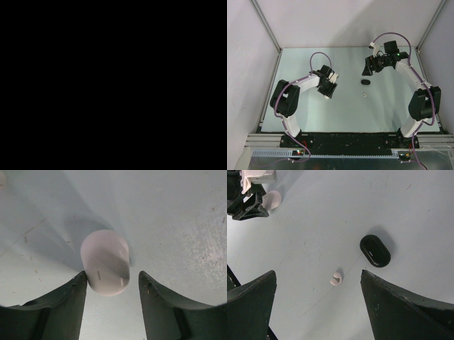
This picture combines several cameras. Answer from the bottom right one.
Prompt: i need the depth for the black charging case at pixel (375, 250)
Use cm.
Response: About 27.8 cm.

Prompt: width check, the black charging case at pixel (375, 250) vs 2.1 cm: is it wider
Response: Yes

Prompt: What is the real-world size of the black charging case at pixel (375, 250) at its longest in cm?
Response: About 6.7 cm.

